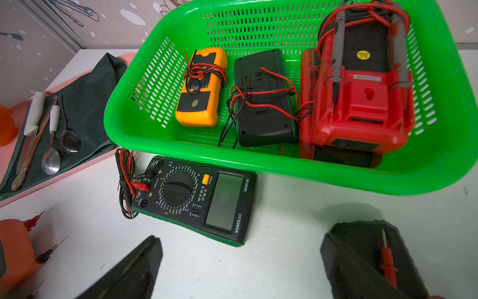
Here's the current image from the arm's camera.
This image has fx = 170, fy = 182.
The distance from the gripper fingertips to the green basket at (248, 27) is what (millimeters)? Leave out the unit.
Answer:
313
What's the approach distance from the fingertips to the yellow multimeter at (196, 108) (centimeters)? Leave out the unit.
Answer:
19.8
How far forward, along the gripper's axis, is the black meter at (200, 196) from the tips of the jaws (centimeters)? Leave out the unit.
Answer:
10.6
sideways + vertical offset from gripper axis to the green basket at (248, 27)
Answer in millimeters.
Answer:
right by 12 and up by 132
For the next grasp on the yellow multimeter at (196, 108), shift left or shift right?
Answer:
left
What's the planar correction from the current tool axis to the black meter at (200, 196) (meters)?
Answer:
left by 0.053 and down by 0.062
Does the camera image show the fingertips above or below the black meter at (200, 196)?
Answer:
below
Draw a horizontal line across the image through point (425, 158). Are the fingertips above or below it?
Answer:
below
